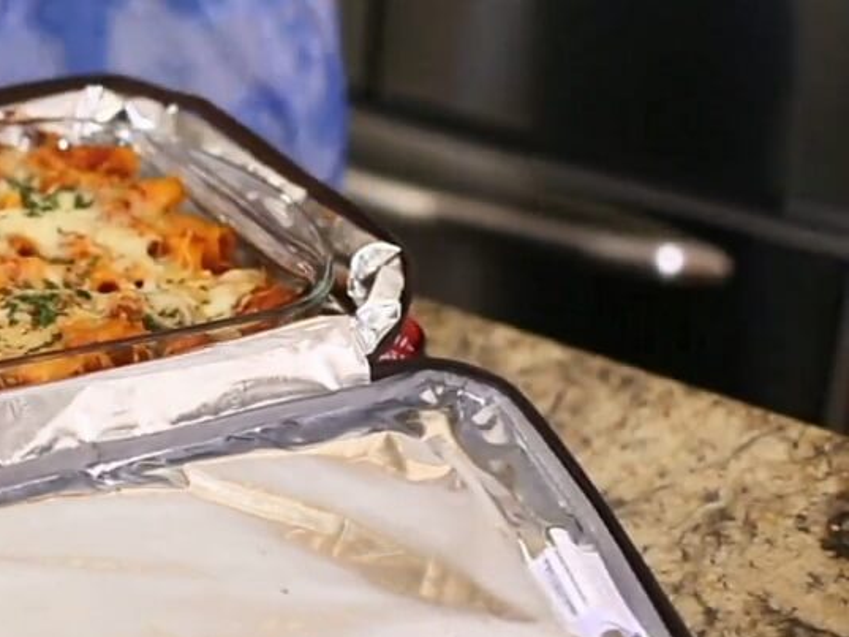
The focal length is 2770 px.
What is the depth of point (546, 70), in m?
1.71
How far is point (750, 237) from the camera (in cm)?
166.0
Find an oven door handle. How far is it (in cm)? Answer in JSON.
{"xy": [554, 226], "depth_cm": 172.9}
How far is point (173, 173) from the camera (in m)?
1.22
